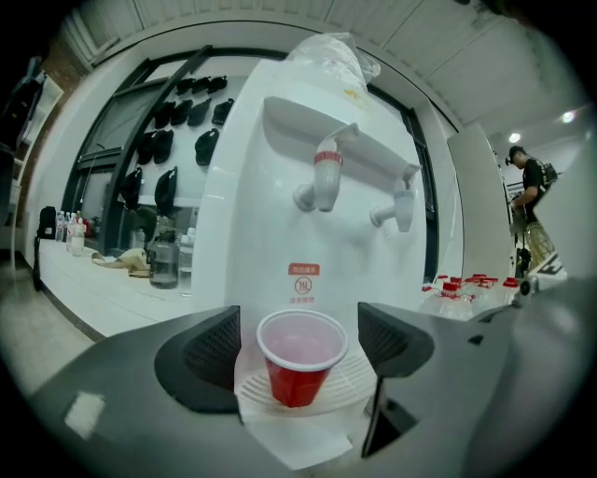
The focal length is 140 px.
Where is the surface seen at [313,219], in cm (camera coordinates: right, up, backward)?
(1.5, 2.0, -15.5)

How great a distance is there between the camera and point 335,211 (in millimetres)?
166

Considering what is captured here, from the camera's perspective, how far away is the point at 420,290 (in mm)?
182

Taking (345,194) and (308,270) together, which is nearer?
(308,270)

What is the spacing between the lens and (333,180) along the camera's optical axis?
102 mm

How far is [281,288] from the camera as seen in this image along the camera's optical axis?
138mm

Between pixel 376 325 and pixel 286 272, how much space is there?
0.10 metres

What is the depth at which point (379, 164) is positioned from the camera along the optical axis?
18.6 centimetres

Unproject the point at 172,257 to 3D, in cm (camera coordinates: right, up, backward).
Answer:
(-49.1, -7.6, -42.7)

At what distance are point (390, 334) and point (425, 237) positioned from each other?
0.716ft

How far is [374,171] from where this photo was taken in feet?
0.63

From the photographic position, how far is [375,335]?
0.209ft

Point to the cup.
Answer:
(298, 372)

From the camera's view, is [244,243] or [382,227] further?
[382,227]

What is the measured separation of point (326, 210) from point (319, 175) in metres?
0.03

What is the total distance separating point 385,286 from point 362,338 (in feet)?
0.47

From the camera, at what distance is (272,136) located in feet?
0.43
